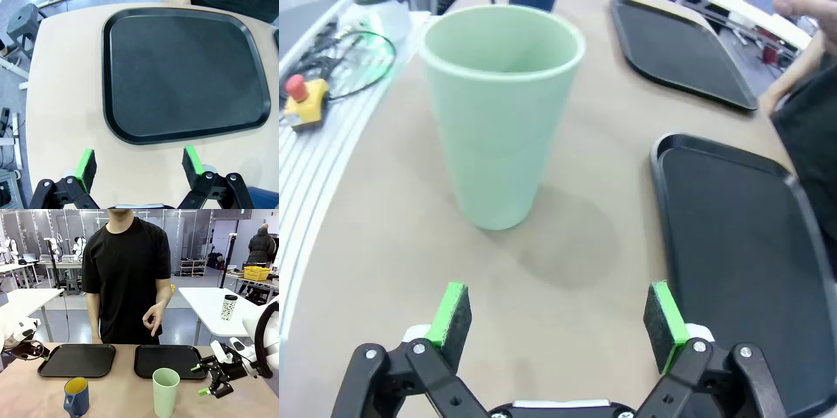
### How far back from the lens is the tumbler at pixel (501, 121) (centimeters)?
14.9

### So how far away from us is the tray at pixel (742, 243) in this picture (centimeters)?
30.6

### how far away is the point at (503, 382) from the point at (393, 24)
Report lengths in centimeters.
73.4

### what depth is the point at (652, 192) at
Report lengths in centimeters.
32.2

### Judge whether the point at (393, 24) lies more than 80 cm away from the camera. Yes or no?
no

